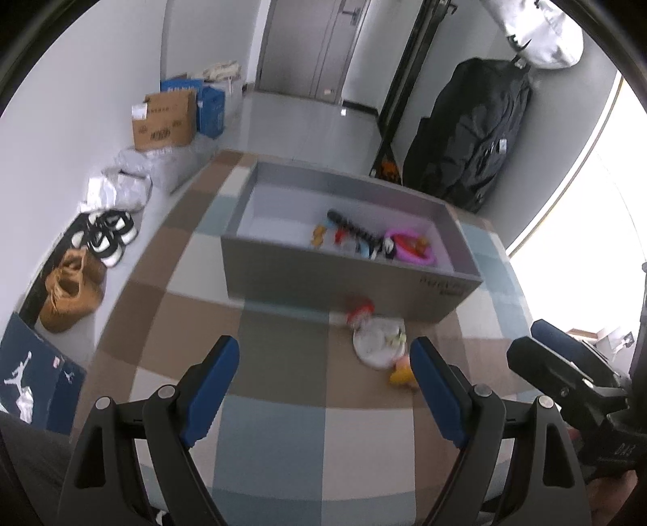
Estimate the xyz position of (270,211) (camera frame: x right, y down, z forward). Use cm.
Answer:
(-4.9, -6.0, 22.3)

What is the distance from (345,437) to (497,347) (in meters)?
0.177

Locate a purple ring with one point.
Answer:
[409, 247]

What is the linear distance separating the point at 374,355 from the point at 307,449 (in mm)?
80

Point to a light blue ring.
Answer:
(366, 247)

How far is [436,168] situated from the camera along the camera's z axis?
0.477m

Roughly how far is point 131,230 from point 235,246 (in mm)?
750

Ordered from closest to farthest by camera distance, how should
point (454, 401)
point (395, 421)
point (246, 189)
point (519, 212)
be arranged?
point (454, 401)
point (395, 421)
point (246, 189)
point (519, 212)

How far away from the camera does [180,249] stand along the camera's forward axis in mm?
186

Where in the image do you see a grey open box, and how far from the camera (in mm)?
(352,283), 157 mm

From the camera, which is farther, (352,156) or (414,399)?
(352,156)

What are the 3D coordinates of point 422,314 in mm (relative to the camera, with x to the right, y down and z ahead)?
(81, 31, 189)

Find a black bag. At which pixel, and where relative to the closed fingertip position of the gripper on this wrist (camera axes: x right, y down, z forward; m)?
(469, 134), offset (0.292, -0.316, 0.241)

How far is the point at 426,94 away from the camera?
2.866ft

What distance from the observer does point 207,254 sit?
0.621ft

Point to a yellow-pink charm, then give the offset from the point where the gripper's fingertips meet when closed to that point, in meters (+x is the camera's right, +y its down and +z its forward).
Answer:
(403,375), offset (0.053, 0.031, 0.019)

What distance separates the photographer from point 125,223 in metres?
0.583

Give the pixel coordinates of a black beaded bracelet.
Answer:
(352, 229)

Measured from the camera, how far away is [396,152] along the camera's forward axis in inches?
48.21

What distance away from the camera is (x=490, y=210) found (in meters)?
0.470

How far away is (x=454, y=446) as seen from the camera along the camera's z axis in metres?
0.134

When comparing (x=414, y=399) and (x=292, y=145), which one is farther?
(x=292, y=145)

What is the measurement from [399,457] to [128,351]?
19.5cm
